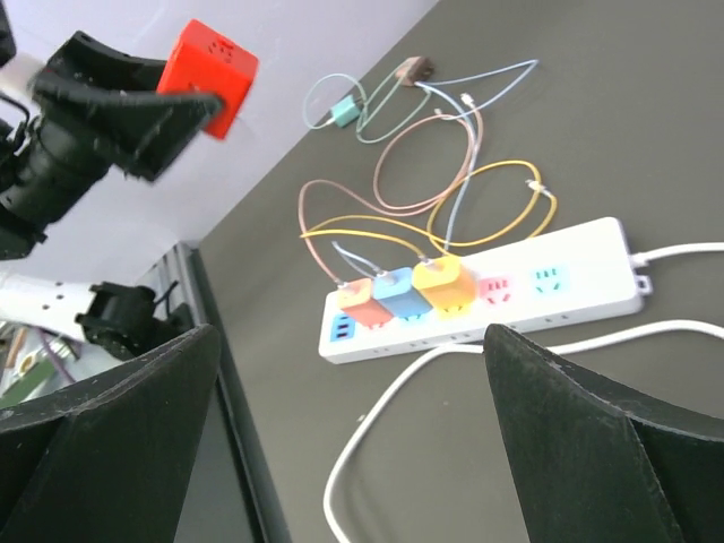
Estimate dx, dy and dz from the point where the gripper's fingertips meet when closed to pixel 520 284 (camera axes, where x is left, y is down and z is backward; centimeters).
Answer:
(-13.9, -1.2, -22.7)

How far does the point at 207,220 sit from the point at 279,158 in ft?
0.638

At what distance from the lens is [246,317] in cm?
63.2

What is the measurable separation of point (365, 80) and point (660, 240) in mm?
597

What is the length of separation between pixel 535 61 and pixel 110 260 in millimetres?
822

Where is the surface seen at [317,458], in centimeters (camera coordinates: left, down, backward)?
(4.4, 18.2, -43.9)

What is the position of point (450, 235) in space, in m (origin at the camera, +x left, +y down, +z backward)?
(-0.098, -0.043, -0.489)

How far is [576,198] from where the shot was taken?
1.387 feet

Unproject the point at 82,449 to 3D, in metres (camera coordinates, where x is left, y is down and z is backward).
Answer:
(0.048, 0.030, -0.075)

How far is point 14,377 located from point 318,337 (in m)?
0.776

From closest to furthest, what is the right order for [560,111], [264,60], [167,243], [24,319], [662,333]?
1. [662,333]
2. [560,111]
3. [24,319]
4. [264,60]
5. [167,243]

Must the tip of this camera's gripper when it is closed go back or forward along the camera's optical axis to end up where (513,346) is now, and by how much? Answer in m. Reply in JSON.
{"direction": "back", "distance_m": 0.020}

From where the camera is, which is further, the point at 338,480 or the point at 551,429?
the point at 338,480

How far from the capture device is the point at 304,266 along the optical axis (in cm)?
61.5

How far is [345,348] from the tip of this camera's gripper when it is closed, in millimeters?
311

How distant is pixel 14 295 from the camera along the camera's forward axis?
53.8 centimetres

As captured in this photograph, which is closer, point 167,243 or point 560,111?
point 560,111

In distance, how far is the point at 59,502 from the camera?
6.9 cm

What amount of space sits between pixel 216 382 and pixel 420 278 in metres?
0.346

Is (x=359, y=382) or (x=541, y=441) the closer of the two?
(x=541, y=441)

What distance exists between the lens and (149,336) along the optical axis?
608mm

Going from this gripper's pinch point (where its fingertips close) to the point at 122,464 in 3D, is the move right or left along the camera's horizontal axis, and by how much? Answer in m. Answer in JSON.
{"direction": "left", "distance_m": 0.044}

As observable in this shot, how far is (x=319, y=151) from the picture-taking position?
30.06 inches

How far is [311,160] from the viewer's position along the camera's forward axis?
0.763m

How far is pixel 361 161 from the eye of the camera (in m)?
0.671

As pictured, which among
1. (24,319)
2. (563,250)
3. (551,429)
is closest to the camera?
(551,429)

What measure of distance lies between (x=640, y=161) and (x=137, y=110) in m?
0.431
